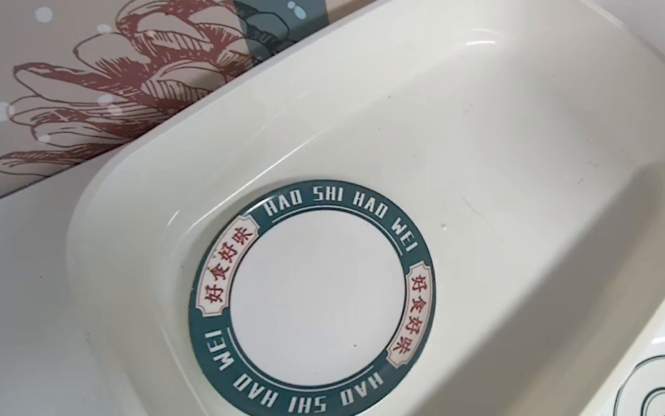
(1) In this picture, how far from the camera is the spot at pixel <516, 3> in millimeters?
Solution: 463
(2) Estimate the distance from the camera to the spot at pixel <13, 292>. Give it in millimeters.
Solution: 429
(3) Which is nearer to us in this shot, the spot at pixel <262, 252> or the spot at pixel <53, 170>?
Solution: spot at pixel <262, 252>
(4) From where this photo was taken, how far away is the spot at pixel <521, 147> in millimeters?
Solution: 446
